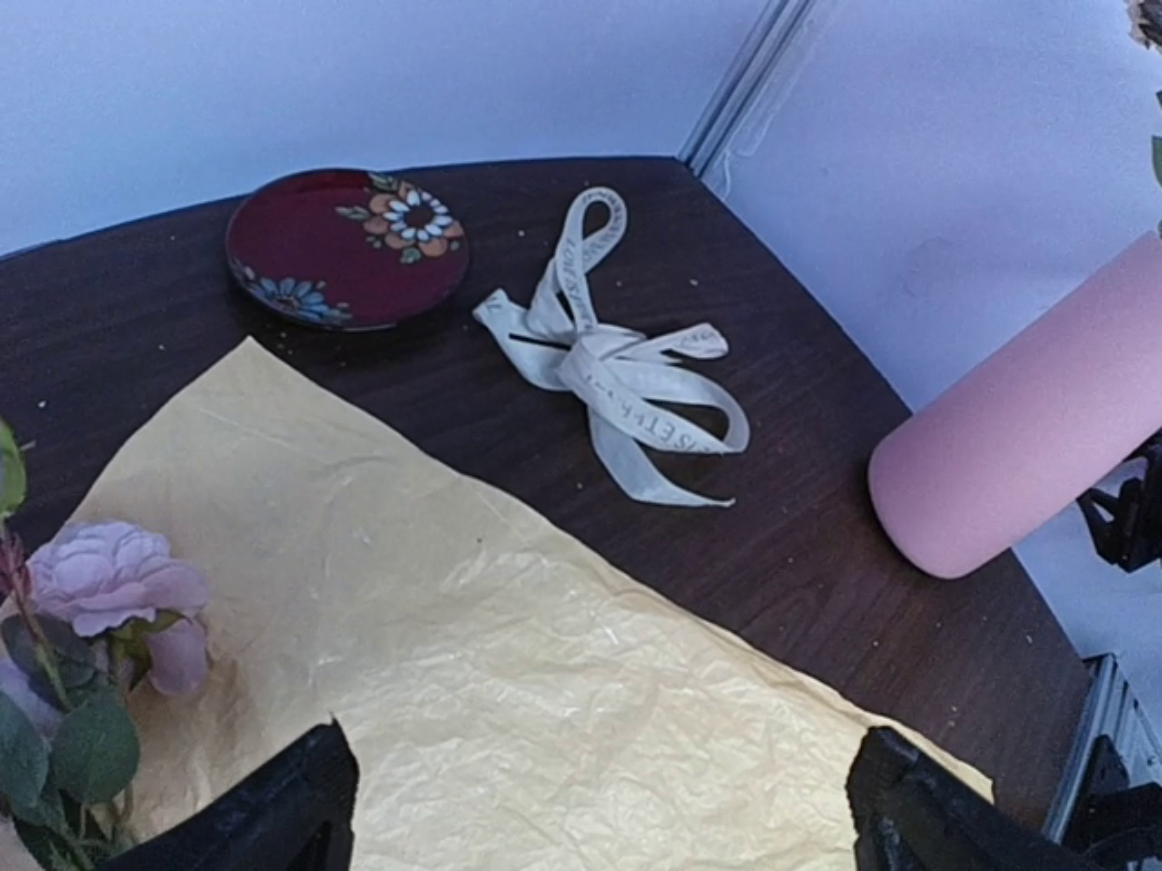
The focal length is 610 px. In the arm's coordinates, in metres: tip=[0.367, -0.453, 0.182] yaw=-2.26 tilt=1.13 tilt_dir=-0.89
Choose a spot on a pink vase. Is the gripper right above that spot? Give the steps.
Pink vase: pixel (1055, 409)
Where the gripper would land: (450, 815)
Error right in the image ≈ 0.282 m
Error up in the image ≈ 0.181 m
Image right, in the arm's axes = (cos(yaw), sin(yaw)) = (cos(-2.26), sin(-2.26)) = (-0.636, -0.772)
Image up, in the arm's axes = (-sin(yaw), cos(yaw)) = (0.772, -0.636)
Move = error right × image right + error up × image up = 0.282 × (-0.636, -0.772) + 0.181 × (0.772, -0.636) = (-0.040, -0.333) m
Target = tip + move = (0.367, -0.453) + (-0.040, -0.333) = (0.327, -0.786) m
Distance to move = √((-0.040)² + (-0.333)²) = 0.335 m
Lined up (within 0.02 m)? 0.335 ≥ 0.02, so no
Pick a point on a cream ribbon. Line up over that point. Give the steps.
Cream ribbon: pixel (640, 363)
Where the gripper would land: (450, 815)
Error right in the image ≈ 0.083 m
Error up in the image ≈ 0.265 m
Image right, in the arm's axes = (cos(yaw), sin(yaw)) = (cos(-2.26), sin(-2.26)) = (-0.636, -0.772)
Image up, in the arm's axes = (-sin(yaw), cos(yaw)) = (0.772, -0.636)
Move = error right × image right + error up × image up = 0.083 × (-0.636, -0.772) + 0.265 × (0.772, -0.636) = (0.152, -0.233) m
Target = tip + move = (0.367, -0.453) + (0.152, -0.233) = (0.519, -0.686) m
Distance to move = √(0.152² + (-0.233)²) = 0.278 m
Already lined up (within 0.02 m)? 0.278 ≥ 0.02, so no
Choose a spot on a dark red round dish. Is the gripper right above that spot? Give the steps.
Dark red round dish: pixel (340, 249)
Where the gripper would land: (450, 815)
Error right in the image ≈ -0.119 m
Error up in the image ≈ 0.300 m
Image right, in the arm's axes = (cos(yaw), sin(yaw)) = (cos(-2.26), sin(-2.26)) = (-0.636, -0.772)
Image up, in the arm's axes = (-sin(yaw), cos(yaw)) = (0.772, -0.636)
Move = error right × image right + error up × image up = -0.119 × (-0.636, -0.772) + 0.300 × (0.772, -0.636) = (0.307, -0.099) m
Target = tip + move = (0.367, -0.453) + (0.307, -0.099) = (0.674, -0.552) m
Distance to move = √(0.307² + (-0.099)²) = 0.323 m
Lined up (within 0.02 m)? 0.323 ≥ 0.02, so no
